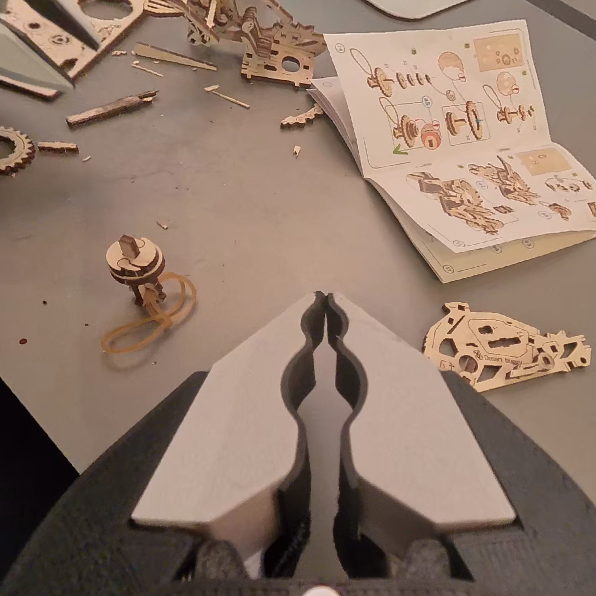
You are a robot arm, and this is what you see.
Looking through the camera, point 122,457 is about 7.4 cm away.
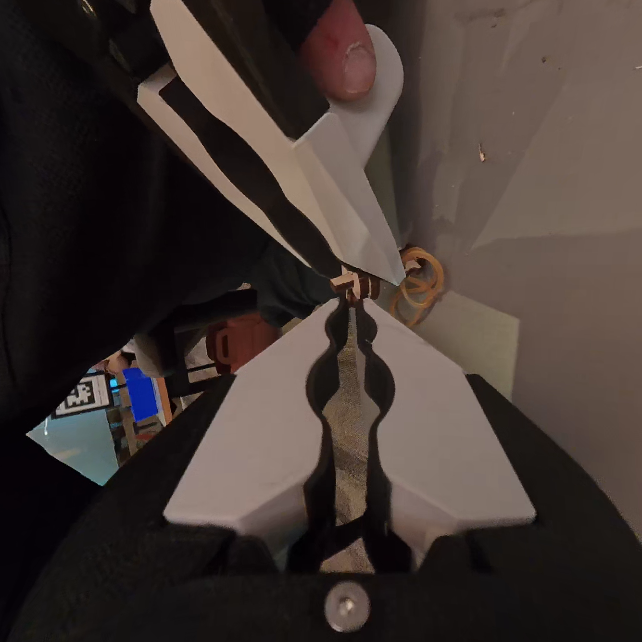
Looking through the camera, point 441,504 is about 6.3 cm away.
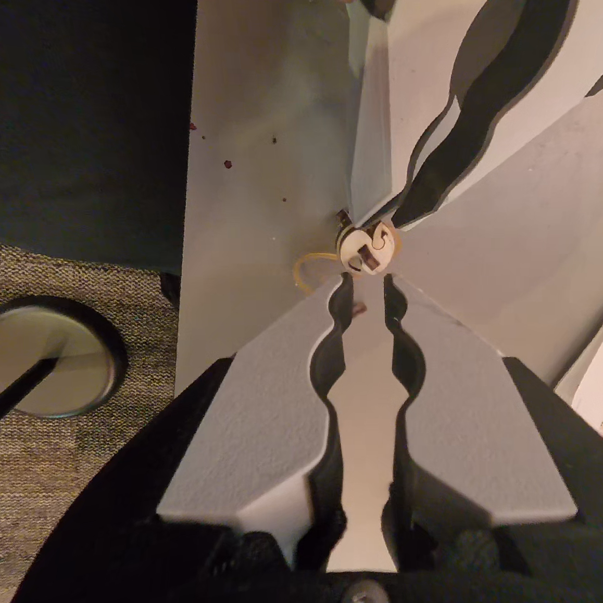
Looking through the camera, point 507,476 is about 6.3 cm away.
